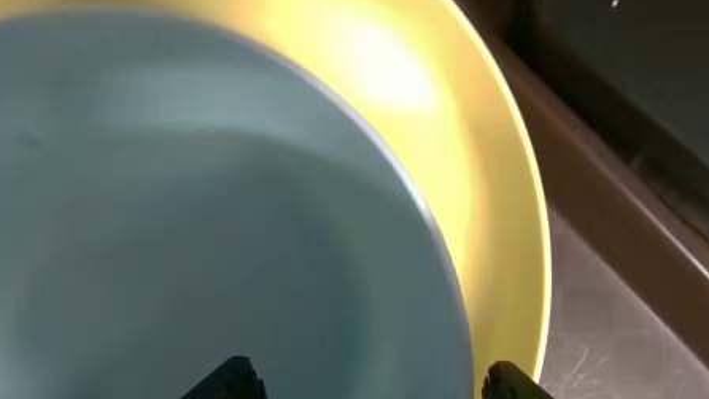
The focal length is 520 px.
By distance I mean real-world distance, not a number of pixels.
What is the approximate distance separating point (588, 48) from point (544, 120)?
27mm

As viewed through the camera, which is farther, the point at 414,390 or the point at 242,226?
the point at 242,226

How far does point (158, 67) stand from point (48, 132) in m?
0.031

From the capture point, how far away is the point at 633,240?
0.125m

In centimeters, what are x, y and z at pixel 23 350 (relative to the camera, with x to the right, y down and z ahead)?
(-7.7, 3.5, 12.2)

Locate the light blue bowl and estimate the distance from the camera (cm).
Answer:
(131, 234), 12.4 cm

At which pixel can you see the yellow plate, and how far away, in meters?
(496, 154), 0.116 meters

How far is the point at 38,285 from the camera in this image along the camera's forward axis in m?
0.123

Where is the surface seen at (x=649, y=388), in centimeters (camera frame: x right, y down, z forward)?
(7.4, 4.7, 12.5)

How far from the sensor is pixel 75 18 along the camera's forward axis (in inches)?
3.35

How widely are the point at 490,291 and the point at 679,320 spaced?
52 millimetres

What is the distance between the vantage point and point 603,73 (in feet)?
0.428

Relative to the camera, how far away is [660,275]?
125 millimetres

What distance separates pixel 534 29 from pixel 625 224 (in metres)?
0.054

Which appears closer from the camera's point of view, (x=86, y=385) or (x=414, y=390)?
(x=414, y=390)

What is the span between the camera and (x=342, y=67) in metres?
0.129

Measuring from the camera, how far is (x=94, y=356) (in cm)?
12.4

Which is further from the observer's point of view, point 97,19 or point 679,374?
point 679,374

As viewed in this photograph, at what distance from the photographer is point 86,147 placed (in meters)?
0.115
